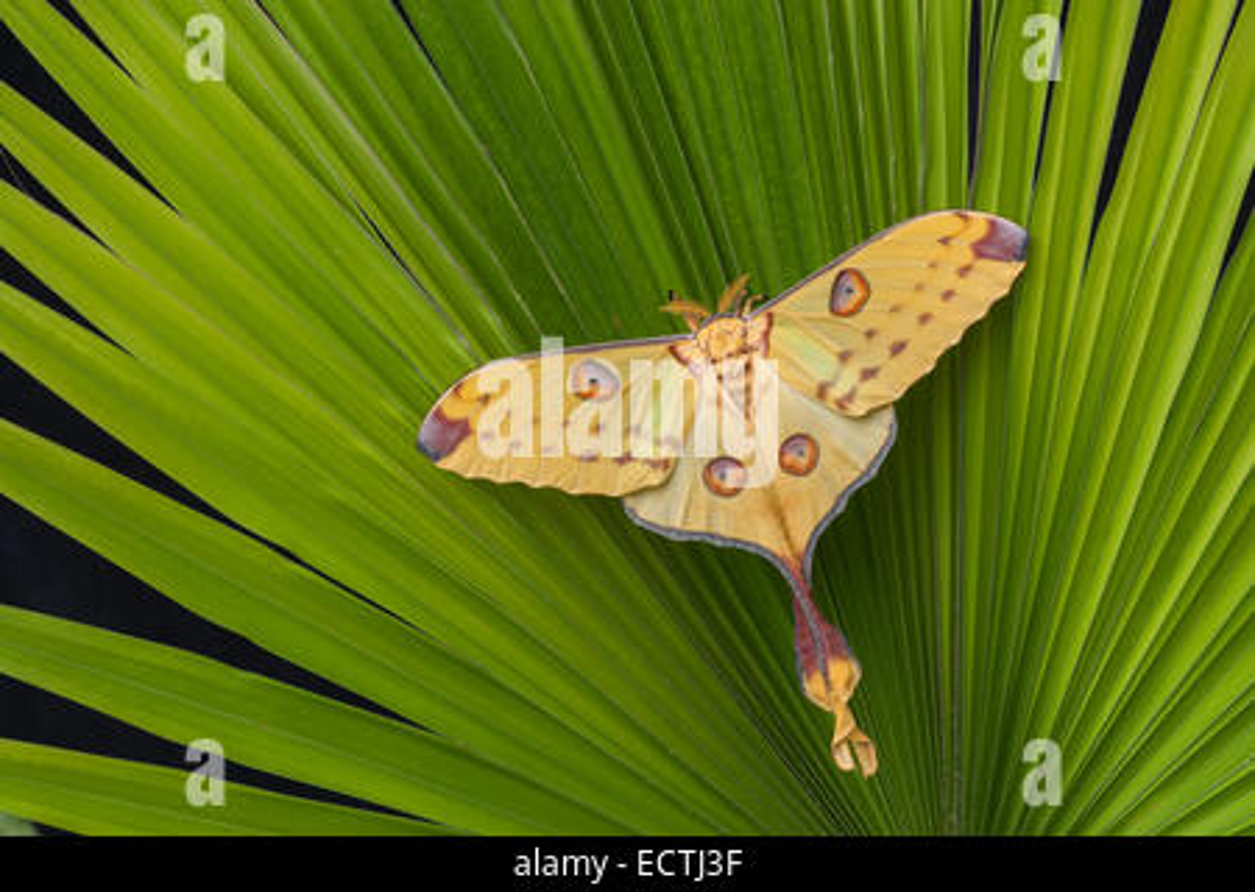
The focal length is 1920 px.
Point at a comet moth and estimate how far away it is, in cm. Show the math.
Pixel: (743, 411)
Edges: (442, 466), (1022, 266)
Size in pixels = sqrt((1022 - 442)^2 + (466 - 266)^2) = 614 px
Physical size ≈ 17.0 cm
Distance = focal length * physical size / size in pixels = 1920 * 17.0 / 614 = 53.2 cm
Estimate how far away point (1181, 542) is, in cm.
53.9
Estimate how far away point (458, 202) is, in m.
0.55
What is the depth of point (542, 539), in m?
0.54
